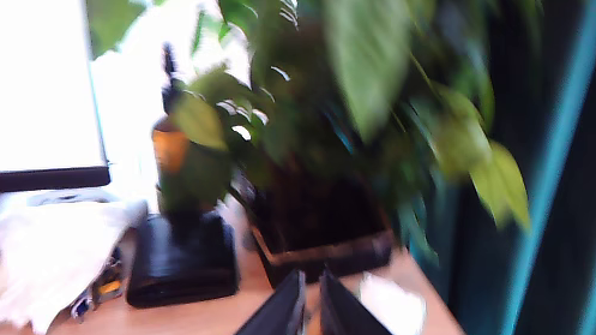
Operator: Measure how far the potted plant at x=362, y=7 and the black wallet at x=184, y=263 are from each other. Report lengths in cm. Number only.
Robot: 33.8
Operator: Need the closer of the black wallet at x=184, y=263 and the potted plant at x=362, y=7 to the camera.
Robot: potted plant
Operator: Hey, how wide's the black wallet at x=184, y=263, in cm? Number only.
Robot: 9.0
